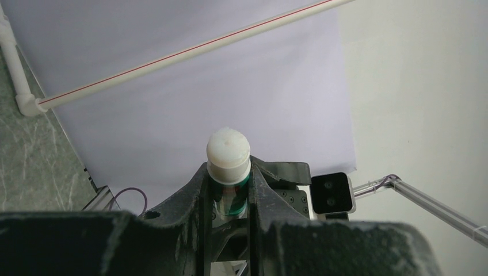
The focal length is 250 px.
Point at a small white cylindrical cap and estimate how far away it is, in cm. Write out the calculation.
Position in the image: (228, 146)
Edge pixels: (228, 127), (228, 184)
Size in the image = 184 - 127 = 57 px
True size ~ 2.5 cm
Depth = focal length * true size / size in the image = 250 * 2.5 / 57 = 11.0 cm
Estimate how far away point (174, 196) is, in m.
0.093
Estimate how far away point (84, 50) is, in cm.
68.9
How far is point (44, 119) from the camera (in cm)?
62.4
